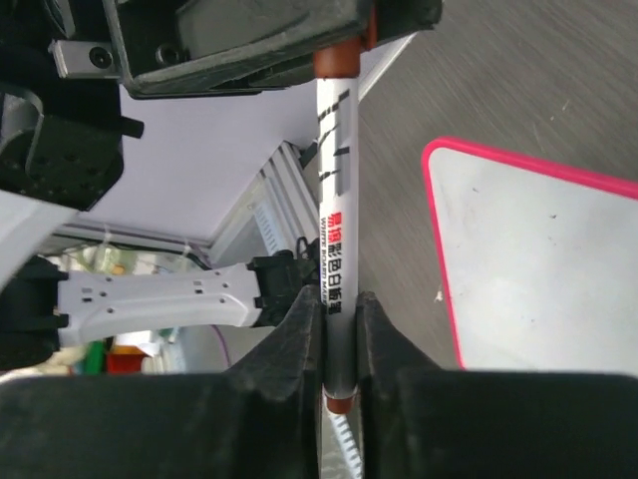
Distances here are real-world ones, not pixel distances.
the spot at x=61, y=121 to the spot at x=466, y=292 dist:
293mm
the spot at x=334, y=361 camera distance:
124mm
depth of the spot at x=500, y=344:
346mm
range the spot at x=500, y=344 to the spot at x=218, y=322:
305mm
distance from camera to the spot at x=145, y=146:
691mm
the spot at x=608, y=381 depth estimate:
32mm
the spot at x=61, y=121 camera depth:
216mm
